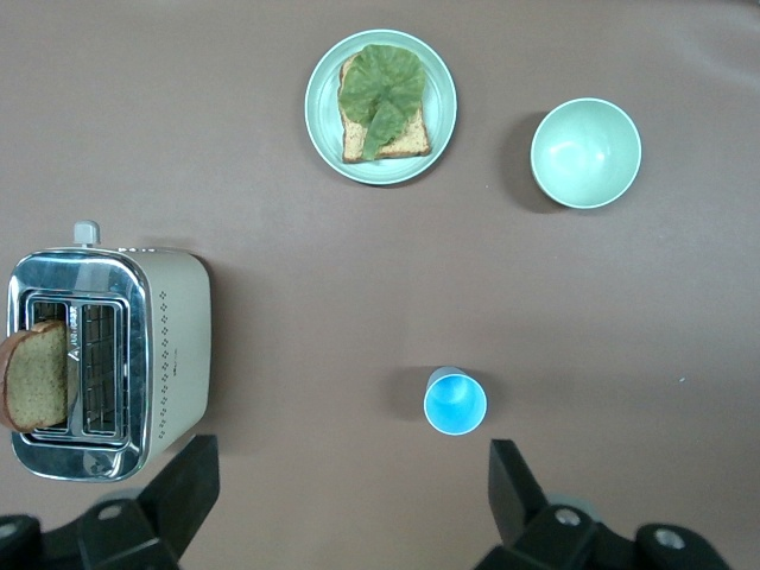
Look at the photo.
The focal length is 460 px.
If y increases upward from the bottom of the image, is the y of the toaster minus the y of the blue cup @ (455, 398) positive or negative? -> positive
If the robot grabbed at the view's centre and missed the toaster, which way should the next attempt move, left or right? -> left
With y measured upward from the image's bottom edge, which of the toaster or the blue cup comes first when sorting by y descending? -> the toaster
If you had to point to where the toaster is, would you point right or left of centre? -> left
